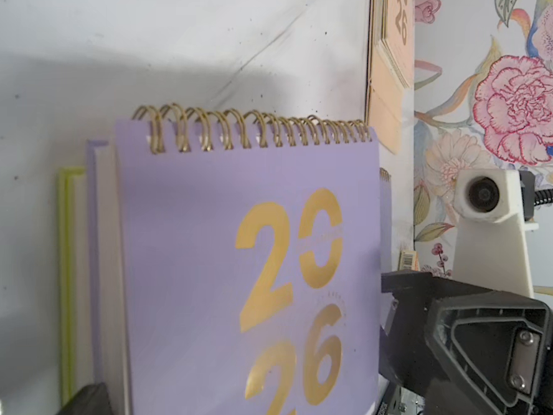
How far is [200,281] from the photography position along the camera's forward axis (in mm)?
106

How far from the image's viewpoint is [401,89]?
50.5 cm

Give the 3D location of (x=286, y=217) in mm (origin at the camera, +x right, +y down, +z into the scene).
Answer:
(3, 2, 139)

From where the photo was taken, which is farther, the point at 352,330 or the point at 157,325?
the point at 352,330

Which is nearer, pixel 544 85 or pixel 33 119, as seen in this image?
pixel 33 119

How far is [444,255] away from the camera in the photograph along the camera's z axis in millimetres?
718

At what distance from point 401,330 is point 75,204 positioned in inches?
7.99

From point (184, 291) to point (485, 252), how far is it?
0.21m

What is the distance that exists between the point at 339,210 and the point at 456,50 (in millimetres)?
618

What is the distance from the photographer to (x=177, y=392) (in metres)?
0.10

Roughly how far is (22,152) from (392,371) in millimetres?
227

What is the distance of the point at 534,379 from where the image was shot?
206 mm

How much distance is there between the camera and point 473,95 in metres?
0.67

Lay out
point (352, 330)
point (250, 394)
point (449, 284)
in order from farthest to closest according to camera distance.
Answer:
point (449, 284)
point (352, 330)
point (250, 394)

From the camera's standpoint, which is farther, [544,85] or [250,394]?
[544,85]

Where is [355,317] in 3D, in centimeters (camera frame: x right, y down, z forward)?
(3.6, 4.7, 19.9)

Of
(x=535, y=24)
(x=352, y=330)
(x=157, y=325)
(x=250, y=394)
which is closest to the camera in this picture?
(x=157, y=325)

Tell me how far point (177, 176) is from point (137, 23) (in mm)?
57

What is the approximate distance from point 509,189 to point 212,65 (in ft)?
0.59

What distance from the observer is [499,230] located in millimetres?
246

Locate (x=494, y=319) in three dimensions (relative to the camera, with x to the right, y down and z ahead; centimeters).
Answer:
(10.2, 4.8, 20.2)

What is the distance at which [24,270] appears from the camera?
100mm

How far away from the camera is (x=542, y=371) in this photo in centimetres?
21.0
